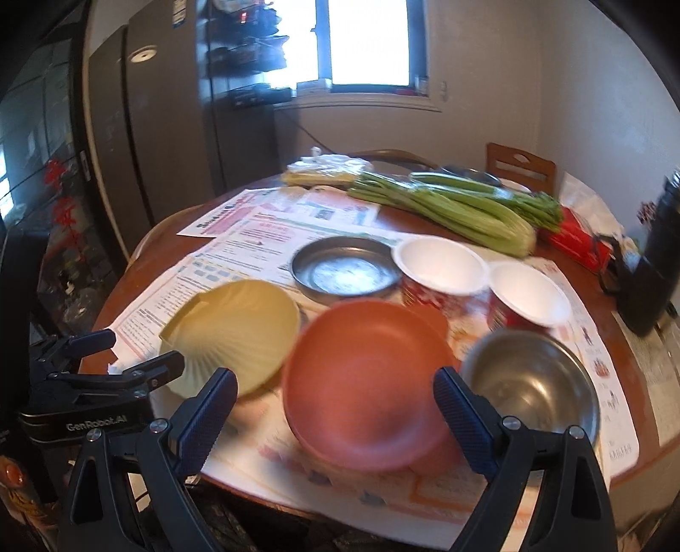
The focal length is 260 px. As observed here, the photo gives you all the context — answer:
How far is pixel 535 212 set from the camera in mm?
353

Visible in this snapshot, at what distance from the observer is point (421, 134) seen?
3.824 feet

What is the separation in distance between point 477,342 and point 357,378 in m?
0.105

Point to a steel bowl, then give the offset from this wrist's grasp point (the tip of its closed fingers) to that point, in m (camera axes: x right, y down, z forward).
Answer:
[536, 387], offset (0.188, 0.049, 0.056)

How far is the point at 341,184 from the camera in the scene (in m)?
0.585

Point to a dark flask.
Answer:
[655,263]

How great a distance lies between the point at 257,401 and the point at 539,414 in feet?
0.838

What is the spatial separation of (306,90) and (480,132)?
3.240 feet

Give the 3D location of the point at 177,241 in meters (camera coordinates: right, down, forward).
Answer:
(-0.315, -0.111, 0.436)

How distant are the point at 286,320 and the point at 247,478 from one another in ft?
0.488

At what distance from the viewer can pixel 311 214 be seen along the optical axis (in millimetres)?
477

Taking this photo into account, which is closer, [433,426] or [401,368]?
[433,426]

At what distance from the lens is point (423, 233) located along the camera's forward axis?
0.423m

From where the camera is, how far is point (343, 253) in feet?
1.212

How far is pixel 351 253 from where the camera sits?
371mm

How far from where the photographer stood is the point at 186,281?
1.075ft

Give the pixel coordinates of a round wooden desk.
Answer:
[629, 471]

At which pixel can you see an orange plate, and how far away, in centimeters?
(366, 382), 20.9 centimeters

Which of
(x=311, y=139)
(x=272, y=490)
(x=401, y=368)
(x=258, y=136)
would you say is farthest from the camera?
(x=311, y=139)

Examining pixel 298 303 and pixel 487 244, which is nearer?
pixel 298 303

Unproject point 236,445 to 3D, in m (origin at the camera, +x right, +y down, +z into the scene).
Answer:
(-0.079, 0.115, 0.169)

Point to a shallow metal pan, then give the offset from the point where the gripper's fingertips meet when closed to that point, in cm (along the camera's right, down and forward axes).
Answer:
(344, 272), offset (0.9, -6.9, 20.6)
